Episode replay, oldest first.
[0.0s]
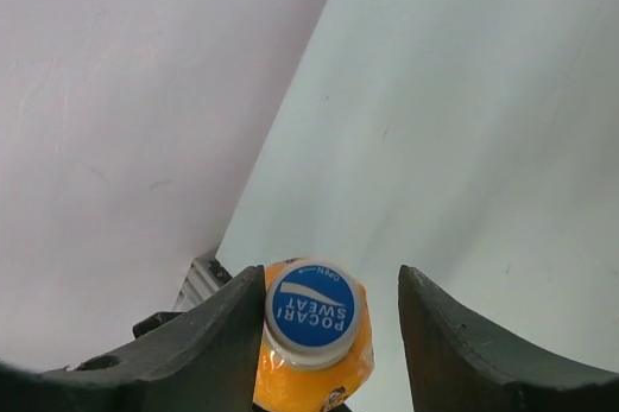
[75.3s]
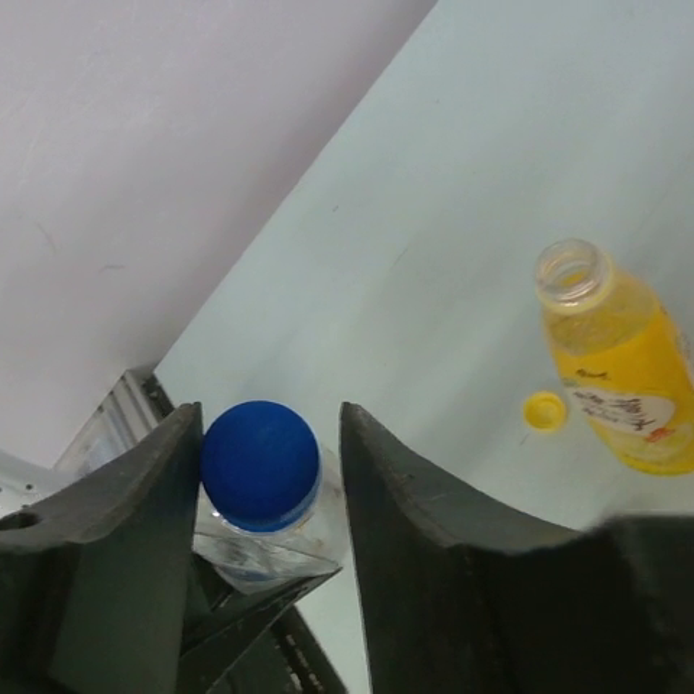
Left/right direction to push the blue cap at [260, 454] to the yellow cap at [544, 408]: right.
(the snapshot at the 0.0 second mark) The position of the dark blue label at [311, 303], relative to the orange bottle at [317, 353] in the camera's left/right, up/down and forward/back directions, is 0.2 cm to the left, 1.5 cm up and 0.3 cm forward.
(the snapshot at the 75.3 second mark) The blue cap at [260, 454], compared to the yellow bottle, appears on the left side in the image.
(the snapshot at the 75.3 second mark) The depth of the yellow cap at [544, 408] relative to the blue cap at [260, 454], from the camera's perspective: farther.
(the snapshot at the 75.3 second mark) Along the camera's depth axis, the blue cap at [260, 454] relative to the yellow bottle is closer.
